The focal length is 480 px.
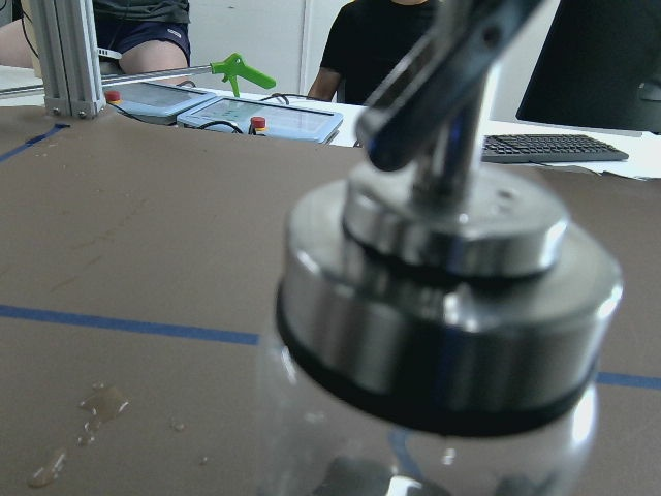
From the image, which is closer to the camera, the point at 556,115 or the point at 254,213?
the point at 254,213

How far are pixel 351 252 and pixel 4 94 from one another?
3.678 ft

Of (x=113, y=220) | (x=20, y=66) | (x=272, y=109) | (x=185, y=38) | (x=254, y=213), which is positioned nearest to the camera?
(x=113, y=220)

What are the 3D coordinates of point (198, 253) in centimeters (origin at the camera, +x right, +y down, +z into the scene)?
(-10.4, 0.6, 37.2)

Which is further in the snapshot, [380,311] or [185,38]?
[185,38]

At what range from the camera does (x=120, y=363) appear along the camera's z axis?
26.5 centimetres

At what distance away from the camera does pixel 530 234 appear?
7.0 cm

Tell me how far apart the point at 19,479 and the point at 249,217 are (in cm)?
27.2

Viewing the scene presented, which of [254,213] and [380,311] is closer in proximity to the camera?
[380,311]

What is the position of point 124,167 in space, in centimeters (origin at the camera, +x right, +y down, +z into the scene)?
(-21.9, -8.3, 50.5)

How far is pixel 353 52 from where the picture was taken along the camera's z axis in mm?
1637

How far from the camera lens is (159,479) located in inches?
8.20

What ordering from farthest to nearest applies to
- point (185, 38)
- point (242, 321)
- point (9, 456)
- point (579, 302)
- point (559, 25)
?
point (185, 38)
point (559, 25)
point (242, 321)
point (9, 456)
point (579, 302)

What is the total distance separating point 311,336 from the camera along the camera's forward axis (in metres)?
0.076

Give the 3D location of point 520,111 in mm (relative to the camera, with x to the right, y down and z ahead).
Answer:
(284, -204, 720)

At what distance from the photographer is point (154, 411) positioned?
23.9 centimetres

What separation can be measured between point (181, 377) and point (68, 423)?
0.184 ft

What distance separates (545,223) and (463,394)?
0.029 m

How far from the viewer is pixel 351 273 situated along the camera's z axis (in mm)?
71

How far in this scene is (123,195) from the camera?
1.464 ft

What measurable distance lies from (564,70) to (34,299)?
2.330 feet

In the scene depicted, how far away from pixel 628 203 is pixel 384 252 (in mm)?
605

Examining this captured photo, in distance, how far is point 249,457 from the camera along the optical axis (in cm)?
22.3
